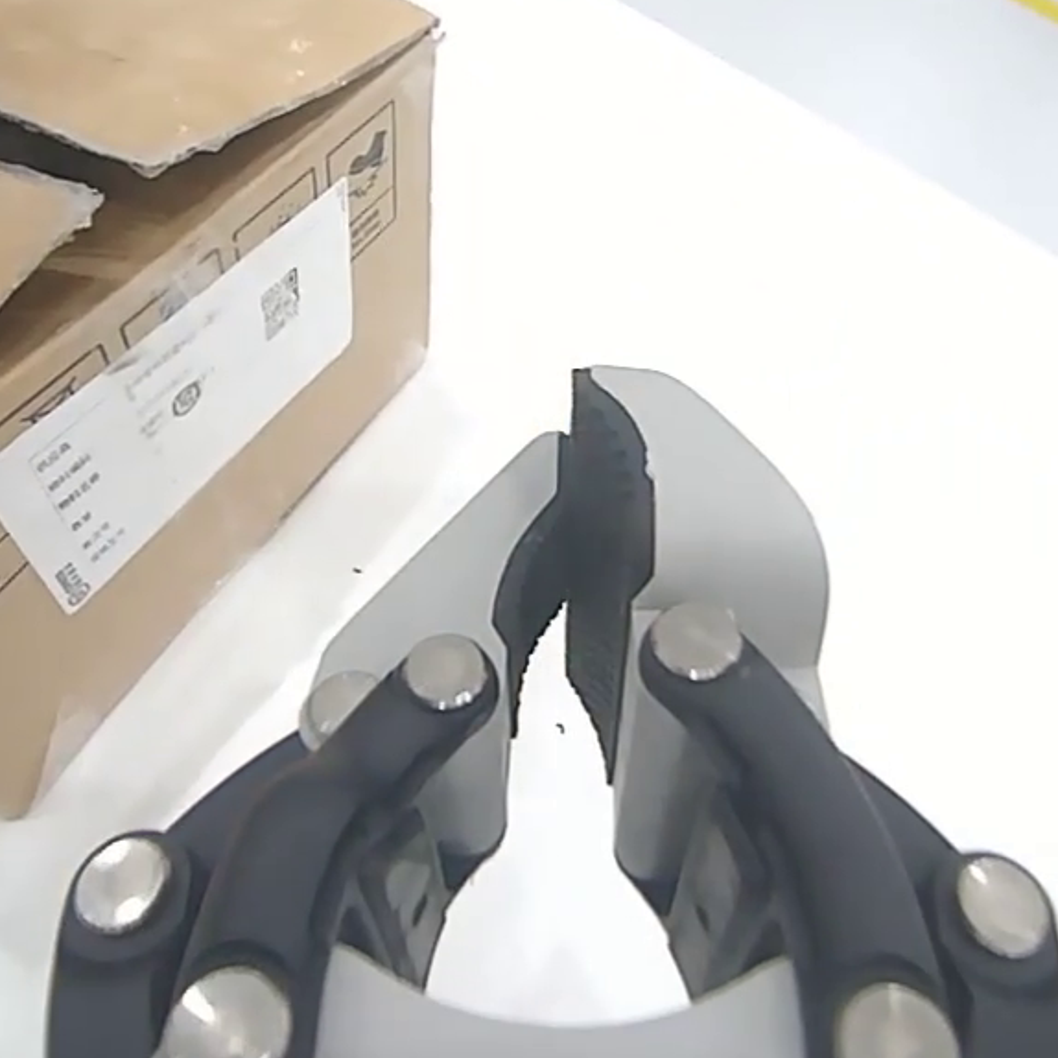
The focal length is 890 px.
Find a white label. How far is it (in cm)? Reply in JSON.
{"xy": [104, 470], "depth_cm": 23.1}
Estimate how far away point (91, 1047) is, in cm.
6.3
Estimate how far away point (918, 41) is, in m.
1.797
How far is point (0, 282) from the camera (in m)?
0.183
